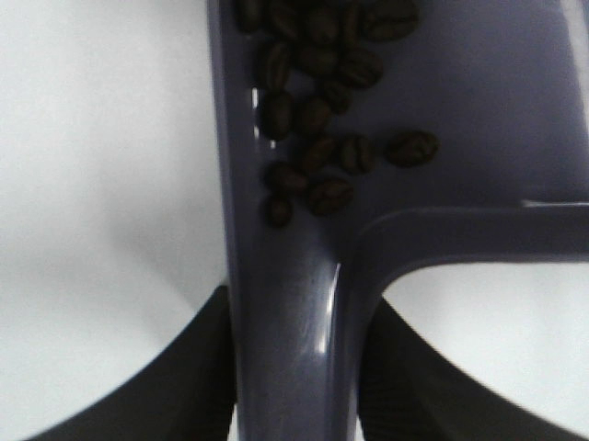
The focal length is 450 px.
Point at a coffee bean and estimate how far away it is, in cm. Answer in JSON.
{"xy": [411, 149], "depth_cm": 12.2}
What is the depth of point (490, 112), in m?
0.13
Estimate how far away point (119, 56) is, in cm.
11.7
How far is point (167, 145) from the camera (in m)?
0.13
